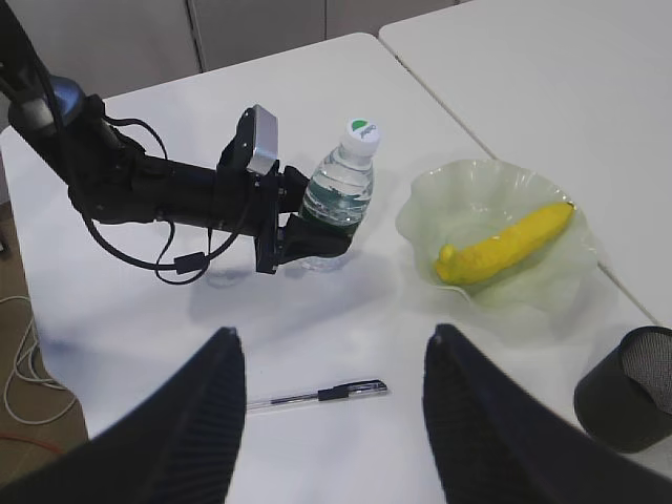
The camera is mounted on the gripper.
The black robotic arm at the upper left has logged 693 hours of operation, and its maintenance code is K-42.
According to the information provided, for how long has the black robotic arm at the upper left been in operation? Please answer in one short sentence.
The black robotic arm has logged 693 hours of operation.
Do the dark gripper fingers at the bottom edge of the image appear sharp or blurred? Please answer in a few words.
They appear blurred
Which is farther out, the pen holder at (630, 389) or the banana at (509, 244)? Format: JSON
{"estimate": "banana"}
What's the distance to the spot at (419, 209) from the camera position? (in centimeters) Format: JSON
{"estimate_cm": 62.2}
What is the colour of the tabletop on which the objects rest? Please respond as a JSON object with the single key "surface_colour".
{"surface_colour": "white"}
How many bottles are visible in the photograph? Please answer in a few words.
One bottle
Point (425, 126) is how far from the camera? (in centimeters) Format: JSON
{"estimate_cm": 77.5}
